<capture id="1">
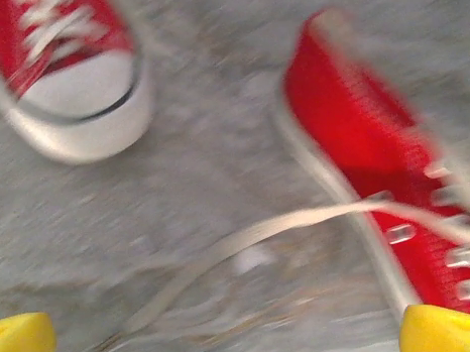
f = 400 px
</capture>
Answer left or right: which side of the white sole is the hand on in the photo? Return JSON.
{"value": "left"}
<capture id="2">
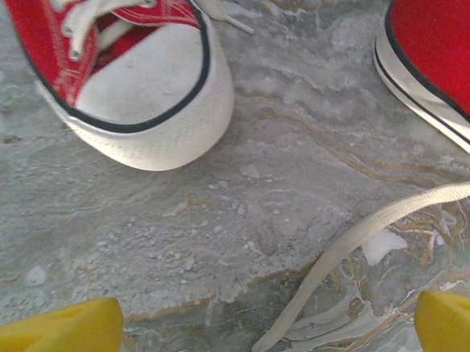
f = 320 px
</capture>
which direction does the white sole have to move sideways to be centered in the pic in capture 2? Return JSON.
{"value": "left"}
